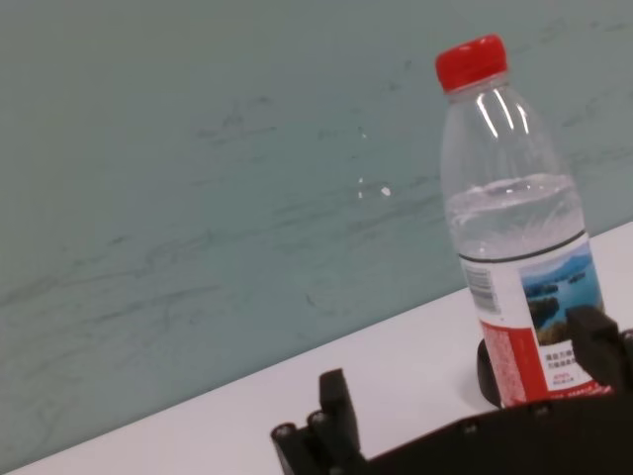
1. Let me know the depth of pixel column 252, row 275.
I'd estimate 55.8 cm.
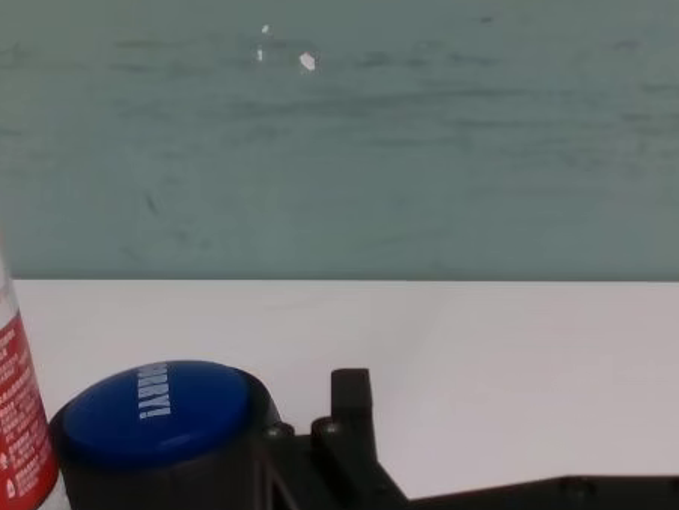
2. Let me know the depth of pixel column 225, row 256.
I'd estimate 53.6 cm.
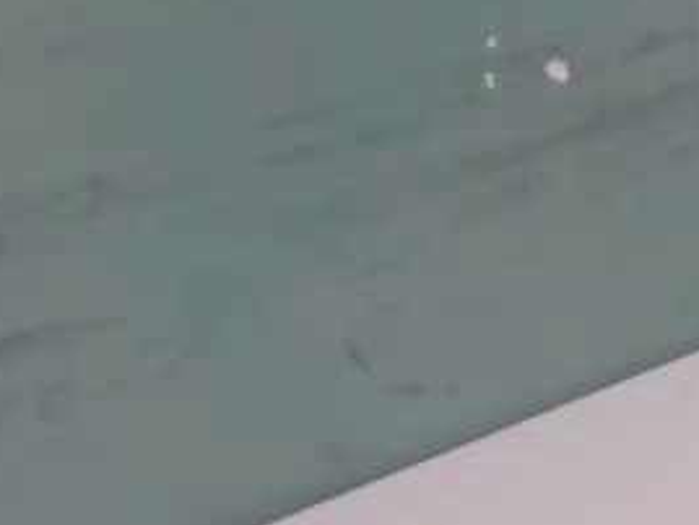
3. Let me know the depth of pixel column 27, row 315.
I'd estimate 54.7 cm.
